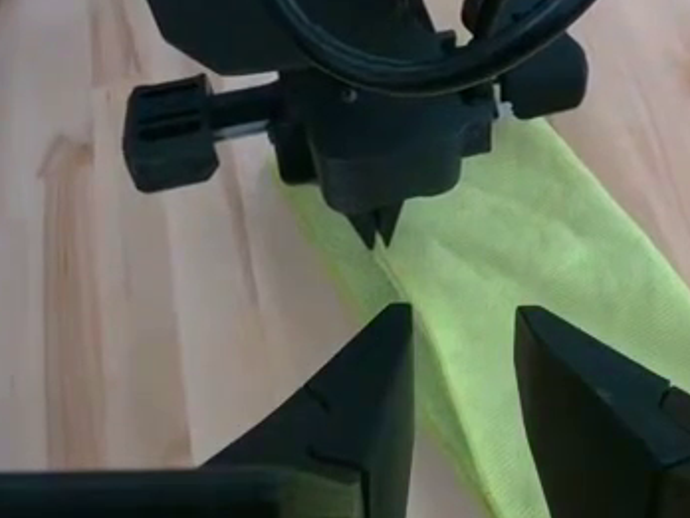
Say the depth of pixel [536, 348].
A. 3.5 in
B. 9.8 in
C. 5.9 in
A. 3.5 in
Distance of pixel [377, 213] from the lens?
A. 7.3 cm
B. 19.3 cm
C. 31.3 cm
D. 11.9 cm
C. 31.3 cm
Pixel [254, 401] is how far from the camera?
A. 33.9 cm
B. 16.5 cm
A. 33.9 cm
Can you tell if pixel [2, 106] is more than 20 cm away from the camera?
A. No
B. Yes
B. Yes
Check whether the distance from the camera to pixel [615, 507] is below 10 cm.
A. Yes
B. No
A. Yes
